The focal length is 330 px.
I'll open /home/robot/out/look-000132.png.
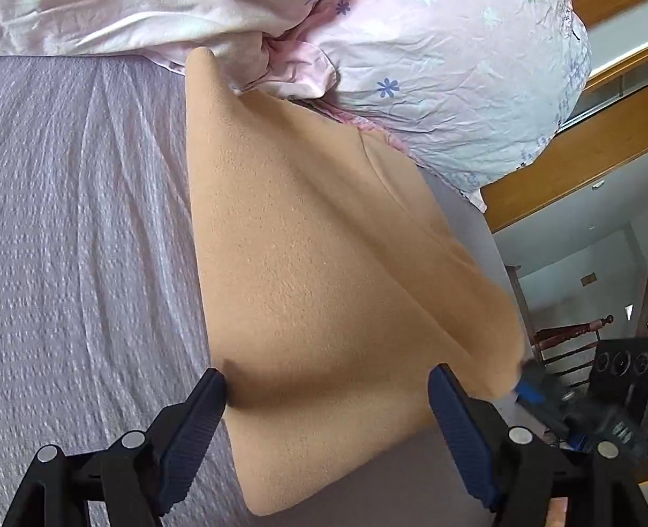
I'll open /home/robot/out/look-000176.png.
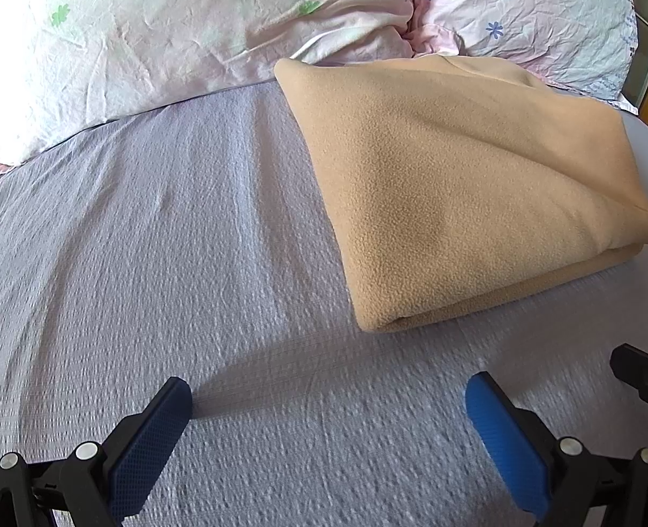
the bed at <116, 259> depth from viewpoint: 6 inches.
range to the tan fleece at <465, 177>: 5 inches.
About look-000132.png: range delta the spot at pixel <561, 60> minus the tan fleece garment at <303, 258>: 5 inches.
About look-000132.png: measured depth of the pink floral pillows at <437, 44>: 10 inches.
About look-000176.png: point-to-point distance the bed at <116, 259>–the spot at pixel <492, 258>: 7 inches.
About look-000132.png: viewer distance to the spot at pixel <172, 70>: 8 inches.
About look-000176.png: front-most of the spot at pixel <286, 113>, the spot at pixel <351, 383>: The spot at pixel <351, 383>.
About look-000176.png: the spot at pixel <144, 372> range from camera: 5 inches.
